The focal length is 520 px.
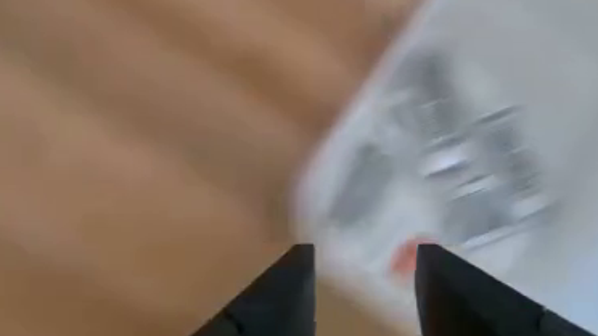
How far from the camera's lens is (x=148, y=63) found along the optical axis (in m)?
0.237

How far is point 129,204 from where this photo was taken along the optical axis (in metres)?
0.231

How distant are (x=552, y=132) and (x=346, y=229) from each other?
0.129m

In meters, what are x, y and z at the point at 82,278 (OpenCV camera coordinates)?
(-0.092, 0.047, 0.225)

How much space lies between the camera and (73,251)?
225mm

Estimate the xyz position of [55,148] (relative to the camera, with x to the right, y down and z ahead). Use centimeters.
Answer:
(-10.3, -0.8, 22.5)

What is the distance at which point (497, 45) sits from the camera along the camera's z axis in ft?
0.896

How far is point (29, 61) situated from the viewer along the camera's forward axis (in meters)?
0.225

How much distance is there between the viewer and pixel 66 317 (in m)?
0.222

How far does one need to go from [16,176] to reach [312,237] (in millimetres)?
130

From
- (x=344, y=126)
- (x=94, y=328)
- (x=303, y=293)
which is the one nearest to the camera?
(x=303, y=293)

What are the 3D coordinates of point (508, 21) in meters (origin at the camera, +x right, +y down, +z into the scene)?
(0.113, -0.079, 0.275)

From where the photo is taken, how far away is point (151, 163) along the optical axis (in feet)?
0.770

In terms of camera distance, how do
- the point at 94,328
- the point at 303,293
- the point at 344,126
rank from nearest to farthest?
the point at 303,293 < the point at 94,328 < the point at 344,126

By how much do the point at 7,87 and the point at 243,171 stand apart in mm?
104

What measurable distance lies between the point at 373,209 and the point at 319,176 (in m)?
0.032

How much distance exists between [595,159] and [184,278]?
0.215 m

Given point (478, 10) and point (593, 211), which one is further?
point (478, 10)

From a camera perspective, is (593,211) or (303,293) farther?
(593,211)

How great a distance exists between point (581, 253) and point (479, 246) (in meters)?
0.049

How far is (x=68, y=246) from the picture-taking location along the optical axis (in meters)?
0.224

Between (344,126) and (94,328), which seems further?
(344,126)

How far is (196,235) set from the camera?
23.8 cm
